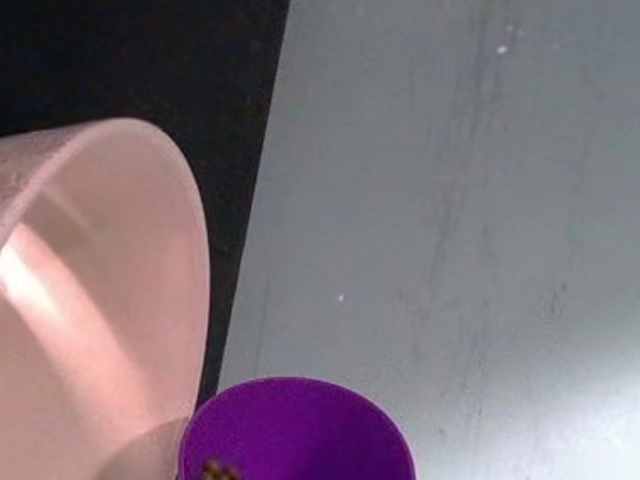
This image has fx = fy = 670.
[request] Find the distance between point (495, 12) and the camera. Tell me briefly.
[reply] Close to 82.4 centimetres.
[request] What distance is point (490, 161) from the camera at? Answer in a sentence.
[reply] Point (490, 161) sits about 79.5 centimetres away.
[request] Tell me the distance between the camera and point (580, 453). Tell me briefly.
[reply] Roughly 72.9 centimetres.
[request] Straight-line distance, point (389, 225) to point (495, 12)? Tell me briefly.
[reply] 28.3 centimetres or so.
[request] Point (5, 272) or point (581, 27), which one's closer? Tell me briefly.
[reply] Point (5, 272), it seems.
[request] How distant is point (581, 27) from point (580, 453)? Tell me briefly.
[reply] Just about 47.6 centimetres.
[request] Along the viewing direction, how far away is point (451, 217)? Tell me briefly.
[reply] Depth: 79.0 centimetres.
